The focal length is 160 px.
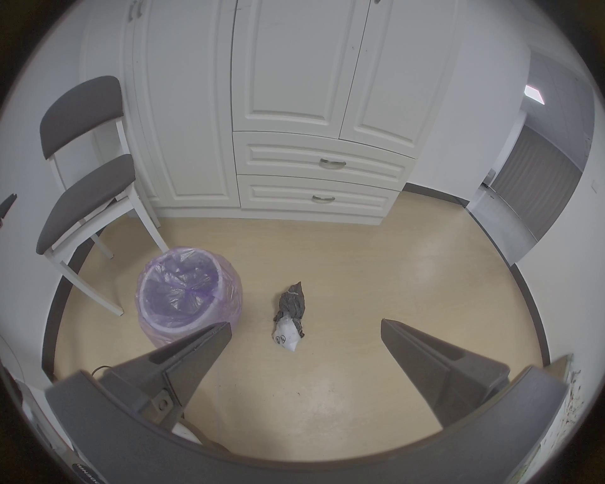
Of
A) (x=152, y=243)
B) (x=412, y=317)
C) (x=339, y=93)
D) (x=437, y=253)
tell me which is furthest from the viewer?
(x=437, y=253)

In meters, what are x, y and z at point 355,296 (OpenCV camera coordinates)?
(0.217, 0.220, 0.633)

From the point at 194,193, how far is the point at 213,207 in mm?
120

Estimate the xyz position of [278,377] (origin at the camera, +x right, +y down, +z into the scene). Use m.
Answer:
(-0.074, 0.416, 0.412)

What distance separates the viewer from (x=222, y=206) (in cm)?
77.5

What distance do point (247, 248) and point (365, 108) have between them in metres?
0.742

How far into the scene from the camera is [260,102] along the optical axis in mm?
438

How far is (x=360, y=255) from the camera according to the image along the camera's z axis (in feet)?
2.568

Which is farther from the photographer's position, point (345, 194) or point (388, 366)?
point (345, 194)

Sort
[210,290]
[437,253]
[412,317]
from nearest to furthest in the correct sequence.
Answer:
[210,290]
[412,317]
[437,253]

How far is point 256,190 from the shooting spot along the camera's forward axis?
707mm

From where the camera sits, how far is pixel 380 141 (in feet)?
1.825

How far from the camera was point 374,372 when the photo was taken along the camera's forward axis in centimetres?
44.2

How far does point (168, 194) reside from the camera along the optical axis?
65.9cm

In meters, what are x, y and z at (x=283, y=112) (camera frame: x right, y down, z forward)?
(-0.063, -0.447, 0.472)

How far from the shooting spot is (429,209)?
1243 millimetres

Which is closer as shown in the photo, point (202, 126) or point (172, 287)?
point (172, 287)

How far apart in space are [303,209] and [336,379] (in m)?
0.728

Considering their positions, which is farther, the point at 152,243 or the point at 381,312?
the point at 152,243

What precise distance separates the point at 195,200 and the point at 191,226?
0.479 ft

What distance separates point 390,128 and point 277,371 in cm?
95.3

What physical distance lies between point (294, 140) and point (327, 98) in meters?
0.190

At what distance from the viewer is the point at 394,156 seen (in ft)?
1.980
